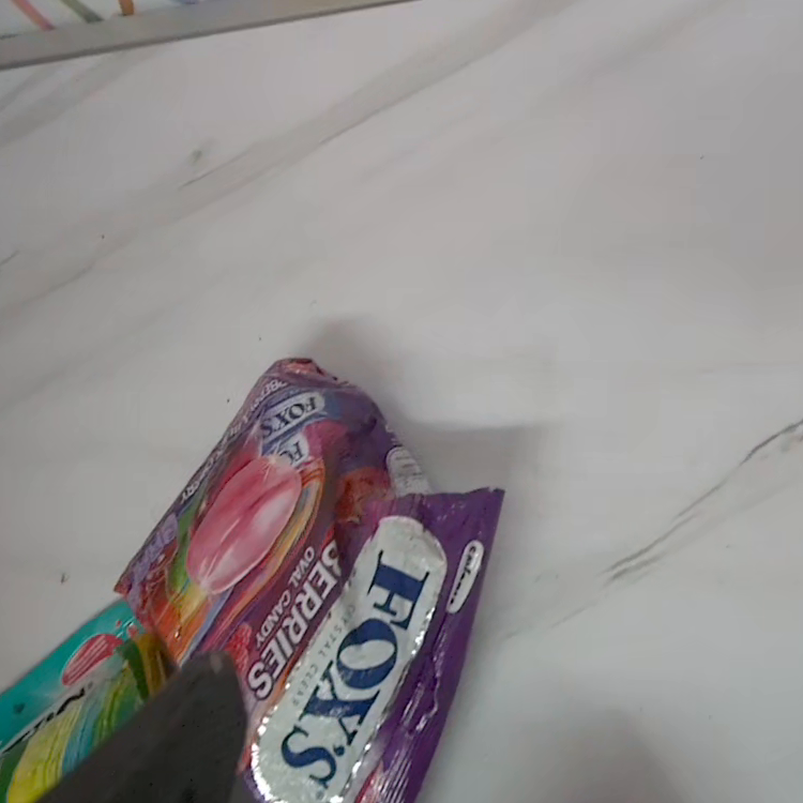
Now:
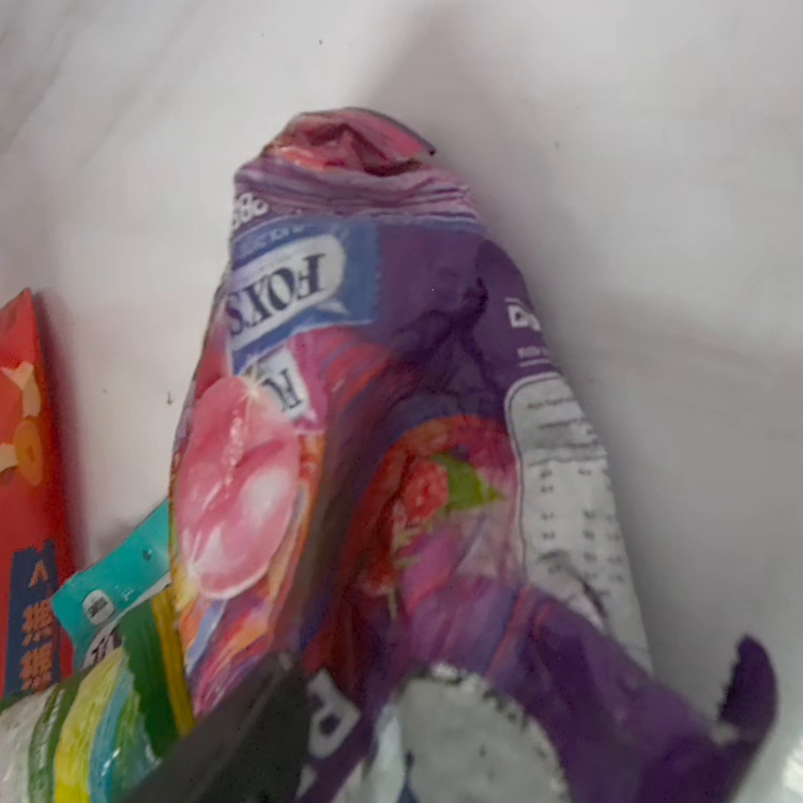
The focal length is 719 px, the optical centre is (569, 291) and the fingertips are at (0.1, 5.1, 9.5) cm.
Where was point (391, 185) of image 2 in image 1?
[333, 382]
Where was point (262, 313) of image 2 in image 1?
[285, 422]
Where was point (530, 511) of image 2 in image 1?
[404, 490]
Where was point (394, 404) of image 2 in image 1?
[343, 457]
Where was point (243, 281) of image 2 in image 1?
[273, 412]
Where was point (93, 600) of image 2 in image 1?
out of view
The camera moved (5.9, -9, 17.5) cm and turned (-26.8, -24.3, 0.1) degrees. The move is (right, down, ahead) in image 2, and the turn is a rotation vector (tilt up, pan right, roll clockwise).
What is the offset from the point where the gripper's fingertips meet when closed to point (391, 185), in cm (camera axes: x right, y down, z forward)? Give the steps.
Match in image 1: (333, 382)
Lens distortion: small
With the camera's turn undone = (333, 382) rotated by (26.8, 24.3, -0.1) degrees = (648, 34)
Shift in x = 648 - 391 = 257 px
Pixels from centre = 648 - 569 = 79 px
Depth = (focal length * move right - pixels from centre * move ahead) / shift = (719 * 5.9 - 79 * 17.5) / 257 = (4242.1 - 1382.5) / 257 = 2859.6 / 257 = 11.1 cm
Right of the camera = (x - centre x) * depth / focal length = (391 - 569) * 11.1 / 719 = -2.7 cm
Down from the camera = (y - centre y) * depth / focal length = (185 - 291) * 11.1 / 719 = -1.6 cm
From the fingertips = (right, down, depth) - fingertips = (-2.7, -1.6, 11.1) - (0.1, 5.1, 9.5) = (-2.8, -6.7, 1.6) cm
Would the fingertips close on that exact spot? no
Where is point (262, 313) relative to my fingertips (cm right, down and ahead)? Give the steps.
Match in image 1: (285, 422)
Lens distortion: small
With the camera's turn undone = (285, 422) rotated by (26.8, 24.3, -0.1) degrees = (606, 76)
Shift in x = 606 - 262 = 344 px
Pixels from centre = 606 - 569 = 37 px
Depth = (focal length * move right - pixels from centre * move ahead) / shift = (719 * 5.9 - 37 * 17.5) / 344 = (4242.1 - 647.5) / 344 = 3594.6 / 344 = 10.4 cm
Right of the camera = (x - centre x) * depth / focal length = (262 - 569) * 10.4 / 719 = -4.4 cm
Down from the camera = (y - centre y) * depth / focal length = (313 - 291) * 10.4 / 719 = 0.3 cm
From the fingertips = (right, down, depth) - fingertips = (-4.4, 0.3, 10.4) - (0.1, 5.1, 9.5) = (-4.5, -4.8, 0.9) cm
Would the fingertips close on that exact spot? no
